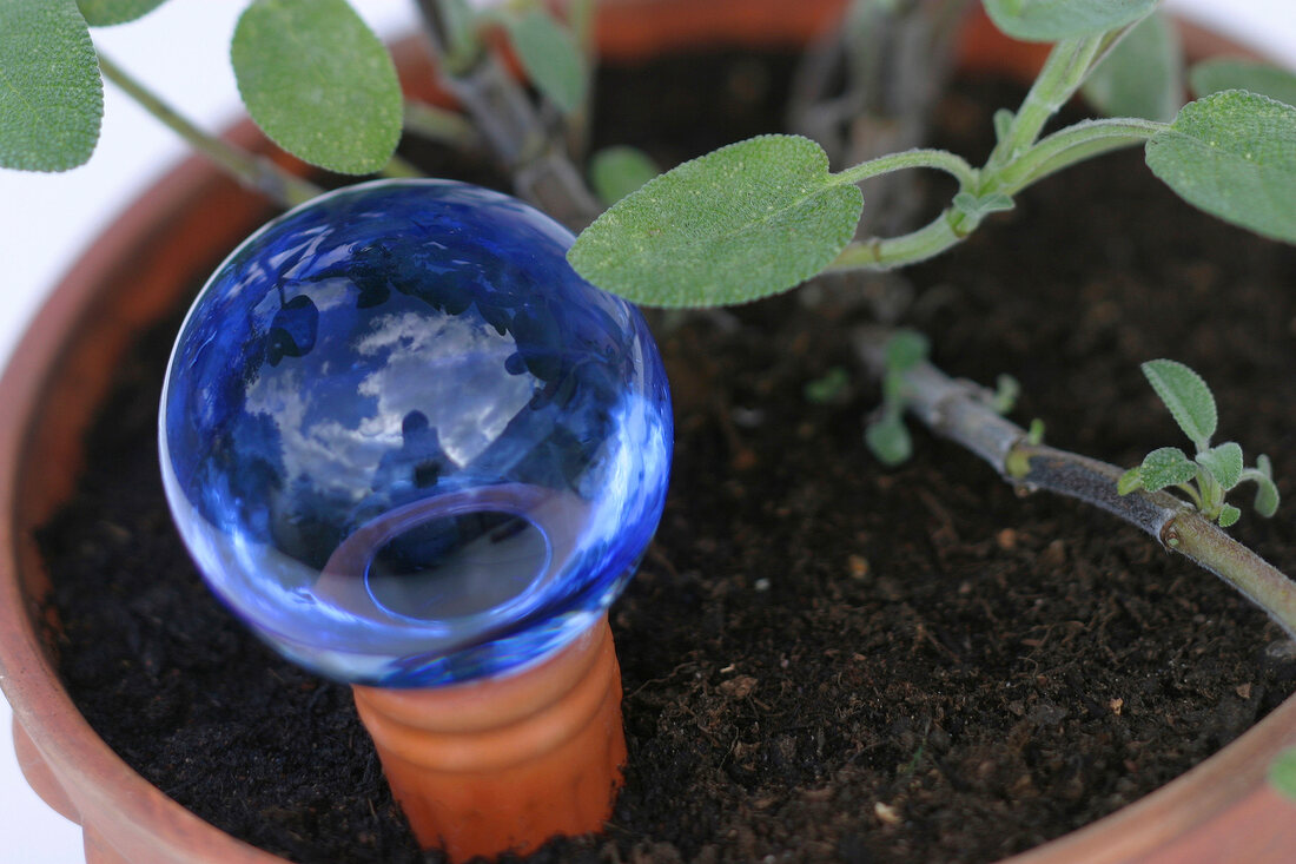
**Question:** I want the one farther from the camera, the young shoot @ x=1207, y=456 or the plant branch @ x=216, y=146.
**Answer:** plant branch

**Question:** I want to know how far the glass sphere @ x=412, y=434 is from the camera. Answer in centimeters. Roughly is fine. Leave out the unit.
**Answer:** 27

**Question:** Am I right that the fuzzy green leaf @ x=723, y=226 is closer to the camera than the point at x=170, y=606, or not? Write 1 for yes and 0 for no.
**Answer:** 1

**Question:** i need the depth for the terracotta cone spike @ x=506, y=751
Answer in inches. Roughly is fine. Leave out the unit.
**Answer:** 12

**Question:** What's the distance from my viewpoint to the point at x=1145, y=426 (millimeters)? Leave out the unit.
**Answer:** 398

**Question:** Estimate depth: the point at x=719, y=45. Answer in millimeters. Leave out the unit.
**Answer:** 515

